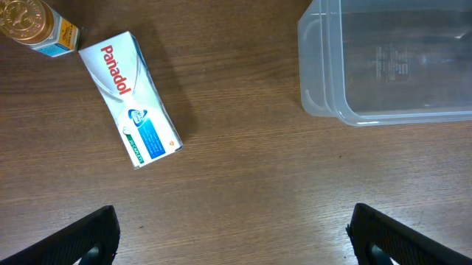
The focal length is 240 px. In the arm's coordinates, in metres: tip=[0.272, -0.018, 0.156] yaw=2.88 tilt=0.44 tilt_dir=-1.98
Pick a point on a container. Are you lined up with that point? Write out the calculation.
Container: pixel (386, 48)
Going straight down, the gripper lands at: (225, 160)
Offset right in the picture ≈ 0.184 m
Offset up in the picture ≈ 0.131 m
Picture right, in the arm's axes = (cos(yaw), sin(yaw)) = (cos(2.88), sin(2.88)) = (-0.966, 0.259)
Picture up, in the arm's axes = (-sin(yaw), cos(yaw)) = (-0.259, -0.966)
Move = offset right × picture right + offset up × picture up = 0.184 × (-0.966, 0.259) + 0.131 × (-0.259, -0.966) = (-0.212, -0.079) m
Target = tip + move = (0.272, -0.018) + (-0.212, -0.079) = (0.060, -0.097) m
Length of the move = √((-0.212)² + (-0.079)²) = 0.226 m
Lined up (within 0.02 m)? 0.226 ≥ 0.02, so no
